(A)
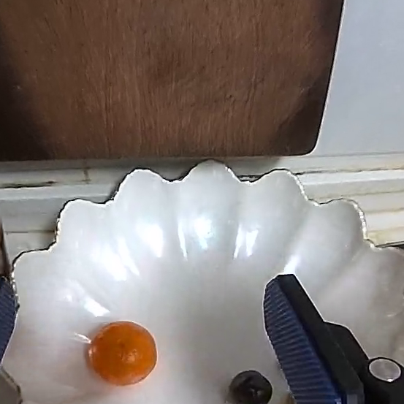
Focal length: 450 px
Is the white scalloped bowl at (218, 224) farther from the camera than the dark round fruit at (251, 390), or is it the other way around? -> The white scalloped bowl
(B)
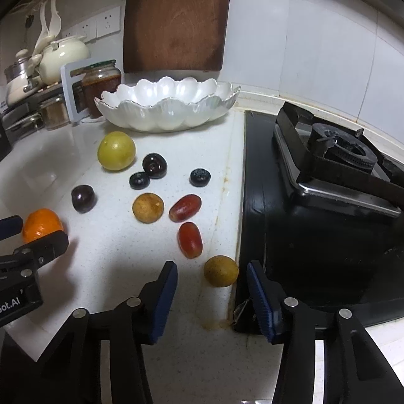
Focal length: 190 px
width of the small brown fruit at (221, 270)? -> 0.9 in
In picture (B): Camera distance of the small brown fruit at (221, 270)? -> 4.6 in
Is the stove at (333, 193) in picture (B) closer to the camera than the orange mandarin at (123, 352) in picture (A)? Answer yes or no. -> Yes
